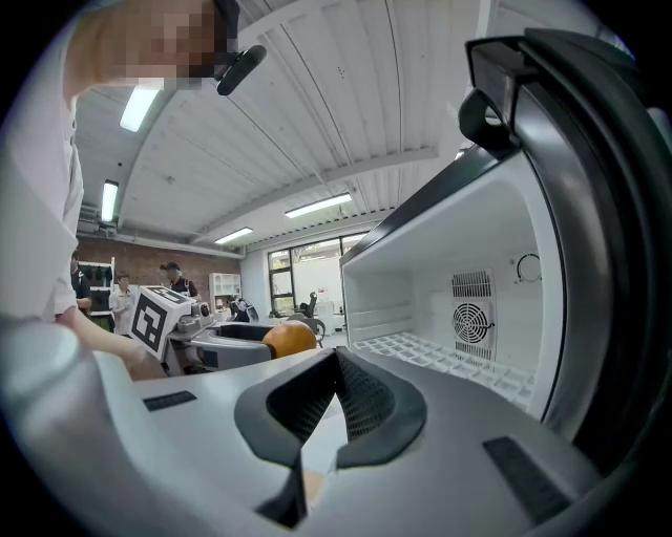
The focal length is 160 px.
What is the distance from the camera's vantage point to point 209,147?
128.4 cm

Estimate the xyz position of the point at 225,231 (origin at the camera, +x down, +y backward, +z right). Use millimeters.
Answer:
(-875, -3253, -2659)

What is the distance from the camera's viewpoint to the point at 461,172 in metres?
0.077

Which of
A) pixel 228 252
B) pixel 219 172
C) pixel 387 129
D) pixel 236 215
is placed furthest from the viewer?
pixel 228 252

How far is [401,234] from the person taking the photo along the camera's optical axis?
155mm

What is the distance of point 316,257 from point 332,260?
0.430m

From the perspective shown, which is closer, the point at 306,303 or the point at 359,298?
the point at 359,298

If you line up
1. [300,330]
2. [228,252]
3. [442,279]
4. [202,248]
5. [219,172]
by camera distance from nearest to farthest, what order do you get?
[300,330]
[442,279]
[219,172]
[202,248]
[228,252]

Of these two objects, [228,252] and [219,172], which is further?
[228,252]

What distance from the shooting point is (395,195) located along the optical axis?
10.000 feet

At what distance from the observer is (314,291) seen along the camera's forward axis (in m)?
3.803

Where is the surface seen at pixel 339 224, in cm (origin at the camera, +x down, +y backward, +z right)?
(-104.9, -376.7, 5.1)

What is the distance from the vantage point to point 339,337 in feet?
10.909

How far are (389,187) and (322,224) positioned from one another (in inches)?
71.11

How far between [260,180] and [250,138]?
0.817 m

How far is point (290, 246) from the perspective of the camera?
157.95 inches

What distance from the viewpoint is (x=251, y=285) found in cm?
413.8

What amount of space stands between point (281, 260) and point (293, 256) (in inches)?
14.04

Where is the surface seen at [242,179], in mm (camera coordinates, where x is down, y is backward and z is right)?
(-1348, -2022, -1455)

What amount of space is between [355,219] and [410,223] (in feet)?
12.341

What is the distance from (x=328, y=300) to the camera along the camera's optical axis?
3.714 metres

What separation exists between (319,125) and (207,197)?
88.37 inches

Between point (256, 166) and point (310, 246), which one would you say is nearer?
point (256, 166)
